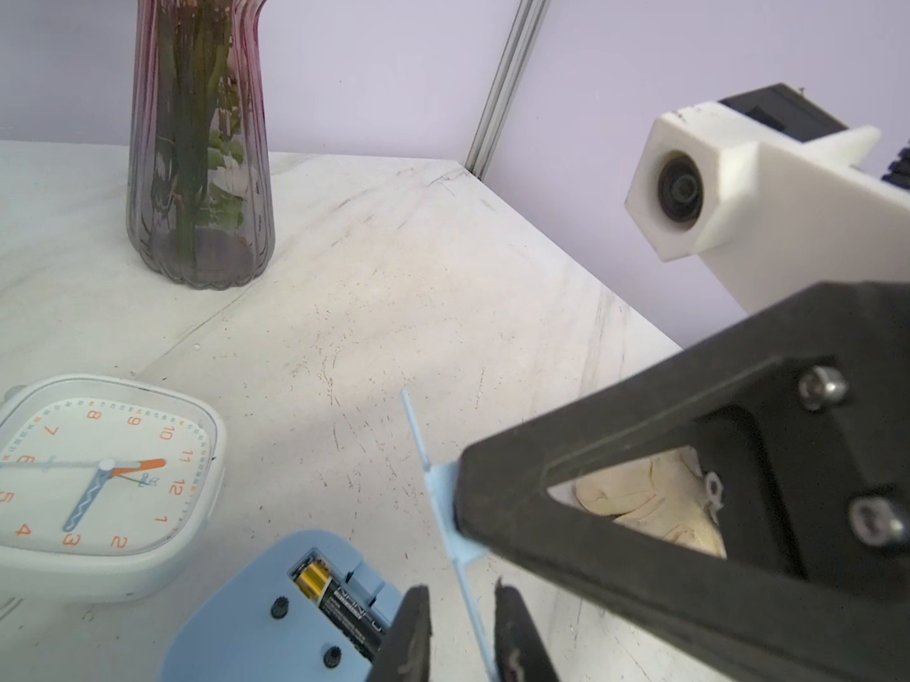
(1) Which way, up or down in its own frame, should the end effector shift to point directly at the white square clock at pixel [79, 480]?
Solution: down
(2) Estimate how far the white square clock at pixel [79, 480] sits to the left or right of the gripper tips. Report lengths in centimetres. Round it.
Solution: 17 cm left
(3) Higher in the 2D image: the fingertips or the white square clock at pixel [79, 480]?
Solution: the white square clock at pixel [79, 480]
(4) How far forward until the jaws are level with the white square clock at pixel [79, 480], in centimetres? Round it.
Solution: approximately 9 cm
